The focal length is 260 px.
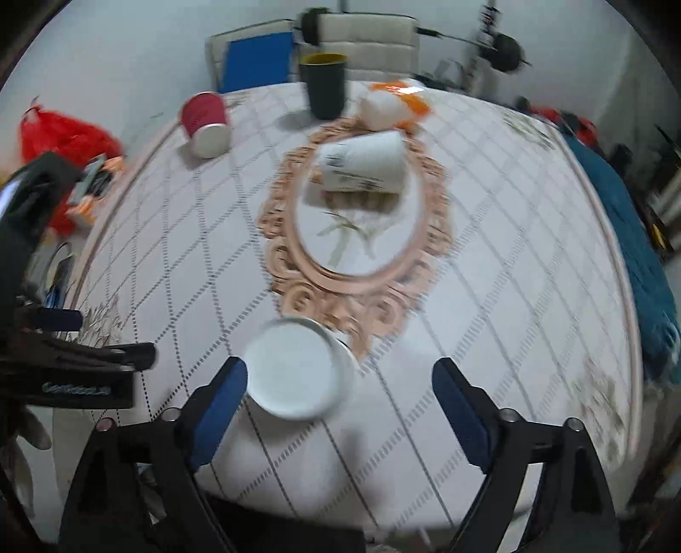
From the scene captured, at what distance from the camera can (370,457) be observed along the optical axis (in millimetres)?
179

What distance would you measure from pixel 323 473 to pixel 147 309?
256 millimetres

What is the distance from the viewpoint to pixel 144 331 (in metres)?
0.237

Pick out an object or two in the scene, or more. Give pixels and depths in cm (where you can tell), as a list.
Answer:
- dark cup (326, 86): 31.0 cm
- plain white cup (298, 368)
- dark printed design (350, 174): 23.9 cm
- round table (489, 238): 26.1 cm
- red paper cup (205, 123): 31.3 cm

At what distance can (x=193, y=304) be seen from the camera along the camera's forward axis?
24.7 centimetres

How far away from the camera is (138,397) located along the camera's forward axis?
0.203 m

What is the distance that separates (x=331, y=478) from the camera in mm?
173

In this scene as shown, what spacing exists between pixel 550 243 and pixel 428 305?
20.5 centimetres

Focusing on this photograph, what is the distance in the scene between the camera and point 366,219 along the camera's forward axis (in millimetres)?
279

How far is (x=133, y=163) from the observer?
417 millimetres

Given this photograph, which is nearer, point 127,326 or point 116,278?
point 127,326

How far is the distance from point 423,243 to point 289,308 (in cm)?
15.0

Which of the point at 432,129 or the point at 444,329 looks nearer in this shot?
the point at 444,329

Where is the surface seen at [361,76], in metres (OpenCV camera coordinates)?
(0.096, -0.921, 0.871)

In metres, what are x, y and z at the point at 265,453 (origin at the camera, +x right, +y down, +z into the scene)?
(-0.061, 0.138, 0.183)

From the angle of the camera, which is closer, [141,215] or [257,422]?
[257,422]

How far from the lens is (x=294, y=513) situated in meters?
0.158

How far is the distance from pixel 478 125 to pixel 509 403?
18.21 inches
